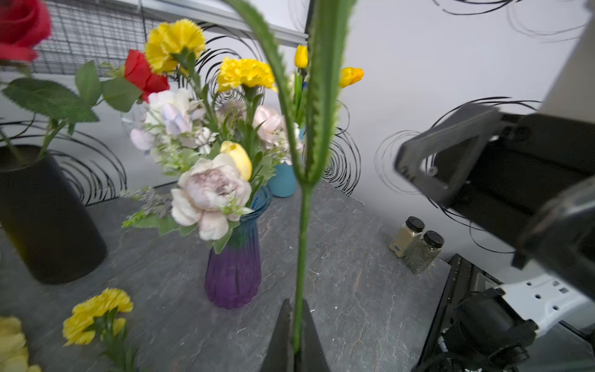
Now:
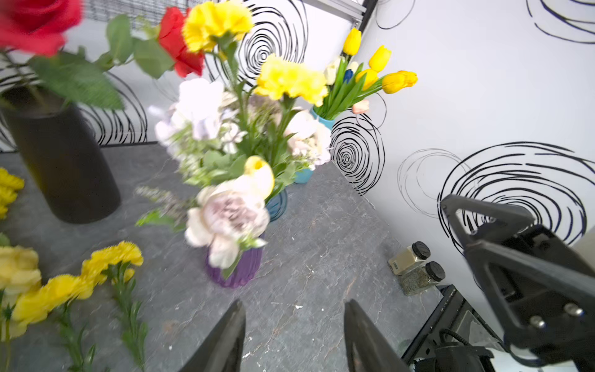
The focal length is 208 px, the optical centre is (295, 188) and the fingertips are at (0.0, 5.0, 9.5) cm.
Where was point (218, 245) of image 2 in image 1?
[206, 224]
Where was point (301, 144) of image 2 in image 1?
[272, 136]
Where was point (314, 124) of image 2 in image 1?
[280, 118]
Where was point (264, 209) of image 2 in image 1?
[245, 182]
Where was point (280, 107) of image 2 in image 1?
[244, 103]
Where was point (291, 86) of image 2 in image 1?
[247, 72]
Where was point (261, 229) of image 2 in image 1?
[245, 198]
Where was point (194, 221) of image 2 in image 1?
[177, 198]
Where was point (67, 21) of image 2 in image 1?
[38, 34]
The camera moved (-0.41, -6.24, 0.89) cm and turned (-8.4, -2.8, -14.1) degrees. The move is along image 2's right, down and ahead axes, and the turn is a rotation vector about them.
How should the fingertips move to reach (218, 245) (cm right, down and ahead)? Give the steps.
In image 1: (206, 224)
Lens distortion: small
Without the rotation = (206, 224) rotated by (8.4, 2.8, 14.1) degrees = (216, 172)
Disparity in y = 172 - 245 = -73 px
Pixels from centre = 172 - 188 = -16 px
Depth = (focal length · move down - pixels from centre · move ahead) / disparity = (208 · (-6.24) - (-16) · 0.89) / (-73) = (-1297.92 - (-14.24)) / (-73) = -1283.68 / (-73) = 17.6 cm
Right of the camera ≈ -6.6 cm
Down from the camera ≈ 4.6 cm
From the fingertips = (right, down, depth) - fingertips = (-6.6, 4.6, 17.6) - (0.0, 5.0, 9.5) = (-6.6, -0.4, 8.1) cm
If I closed now, would that point be between the fingertips? no
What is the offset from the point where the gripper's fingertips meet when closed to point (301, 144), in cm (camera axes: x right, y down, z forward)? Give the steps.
In image 1: (272, 136)
Lens distortion: small
Without the rotation = (272, 136) rotated by (8.4, 2.8, 14.1) degrees = (299, 100)
Disparity in y = 100 - 144 = -44 px
Pixels from centre = 100 - 188 = -88 px
Depth = (focal length · move down - pixels from centre · move ahead) / disparity = (208 · (-6.24) - (-88) · 0.89) / (-44) = (-1297.92 - (-78.32)) / (-44) = -1219.6 / (-44) = 27.7 cm
Right of the camera ≈ 0.8 cm
Down from the camera ≈ -5.4 cm
From the fingertips = (right, down, depth) - fingertips = (0.8, -5.4, 27.7) - (0.0, 5.0, 9.5) = (0.8, -10.4, 18.2) cm
If I closed now, would that point be between the fingertips? no
